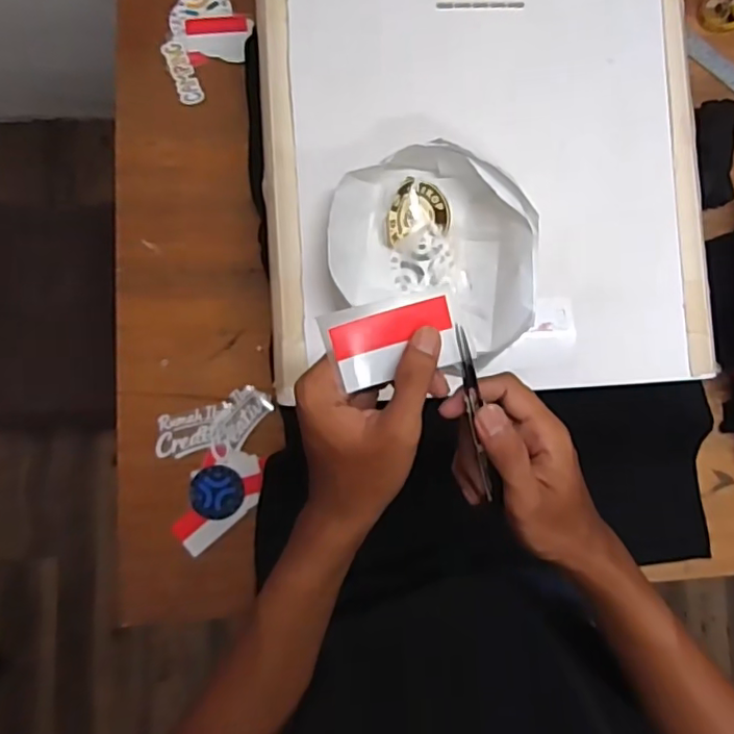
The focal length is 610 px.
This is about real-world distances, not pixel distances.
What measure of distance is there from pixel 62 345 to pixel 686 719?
1027 millimetres

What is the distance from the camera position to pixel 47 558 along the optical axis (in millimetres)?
1529

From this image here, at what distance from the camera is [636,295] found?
0.537 metres

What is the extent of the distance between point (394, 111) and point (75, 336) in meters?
0.758

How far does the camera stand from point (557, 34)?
1.783ft

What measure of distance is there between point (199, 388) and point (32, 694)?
3.743ft

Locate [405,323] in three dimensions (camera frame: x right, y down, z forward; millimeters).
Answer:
(25, -27, 357)

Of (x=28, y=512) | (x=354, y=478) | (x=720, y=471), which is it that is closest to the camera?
(x=354, y=478)

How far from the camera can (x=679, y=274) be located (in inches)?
20.95

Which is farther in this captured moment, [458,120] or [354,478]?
[458,120]

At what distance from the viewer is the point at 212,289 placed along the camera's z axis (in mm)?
723

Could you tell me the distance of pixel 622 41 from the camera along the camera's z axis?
1.761ft

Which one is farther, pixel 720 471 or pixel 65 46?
pixel 65 46

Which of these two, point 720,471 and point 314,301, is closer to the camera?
point 314,301

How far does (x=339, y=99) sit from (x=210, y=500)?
43.7cm

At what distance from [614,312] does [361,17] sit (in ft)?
1.169

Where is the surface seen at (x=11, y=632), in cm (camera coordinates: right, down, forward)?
(-78.2, 59.3, 153.2)

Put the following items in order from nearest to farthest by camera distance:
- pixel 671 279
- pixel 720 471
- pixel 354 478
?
1. pixel 354 478
2. pixel 671 279
3. pixel 720 471

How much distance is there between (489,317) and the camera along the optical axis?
0.531 m

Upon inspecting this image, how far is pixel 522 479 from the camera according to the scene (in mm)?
350

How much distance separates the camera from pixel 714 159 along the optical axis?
0.673 m

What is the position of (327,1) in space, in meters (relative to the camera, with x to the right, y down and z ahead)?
(-0.032, -0.334, 0.556)

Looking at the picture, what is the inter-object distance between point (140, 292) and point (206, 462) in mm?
204
